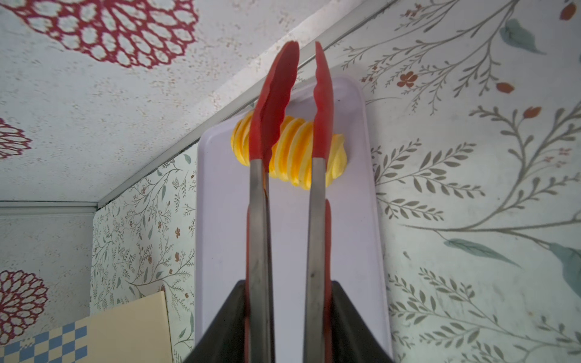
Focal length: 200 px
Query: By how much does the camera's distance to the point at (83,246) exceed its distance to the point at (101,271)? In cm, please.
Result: Roughly 10.2 cm farther from the camera.
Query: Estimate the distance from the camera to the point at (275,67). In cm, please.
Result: It's roughly 11.6 cm from the lens.
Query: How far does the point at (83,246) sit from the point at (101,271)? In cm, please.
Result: ~18.9 cm
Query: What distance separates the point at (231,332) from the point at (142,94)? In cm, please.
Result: Looks like 36.2 cm.
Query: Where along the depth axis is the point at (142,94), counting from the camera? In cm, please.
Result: 31.3 cm or so.
